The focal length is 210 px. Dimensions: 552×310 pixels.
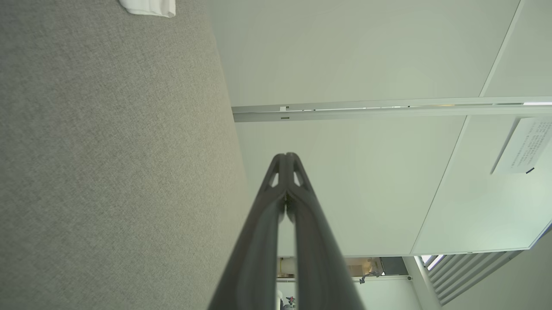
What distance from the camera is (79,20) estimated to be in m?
0.14

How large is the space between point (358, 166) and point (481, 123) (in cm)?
50.1

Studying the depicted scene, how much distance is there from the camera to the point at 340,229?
1220mm

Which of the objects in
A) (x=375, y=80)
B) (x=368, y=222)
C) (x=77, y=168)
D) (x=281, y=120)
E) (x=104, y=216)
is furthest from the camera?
(x=368, y=222)

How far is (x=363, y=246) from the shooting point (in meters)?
1.30

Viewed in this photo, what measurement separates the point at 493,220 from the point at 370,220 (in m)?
0.65

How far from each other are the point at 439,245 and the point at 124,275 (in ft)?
5.26

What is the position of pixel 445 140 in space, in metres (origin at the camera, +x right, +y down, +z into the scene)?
(0.715, -0.036, 0.867)

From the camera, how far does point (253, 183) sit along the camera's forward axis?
105.6 cm

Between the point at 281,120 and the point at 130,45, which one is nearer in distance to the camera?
the point at 130,45

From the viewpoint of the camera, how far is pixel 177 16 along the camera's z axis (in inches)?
10.57

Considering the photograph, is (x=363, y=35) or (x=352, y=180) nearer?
(x=363, y=35)

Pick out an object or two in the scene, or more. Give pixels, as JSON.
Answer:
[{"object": "paper notice", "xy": [523, 144]}]

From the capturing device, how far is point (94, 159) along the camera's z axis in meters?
0.16

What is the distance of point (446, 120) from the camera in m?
0.82

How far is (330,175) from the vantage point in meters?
1.01

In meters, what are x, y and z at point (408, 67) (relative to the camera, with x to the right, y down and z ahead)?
(0.459, -0.282, 0.717)
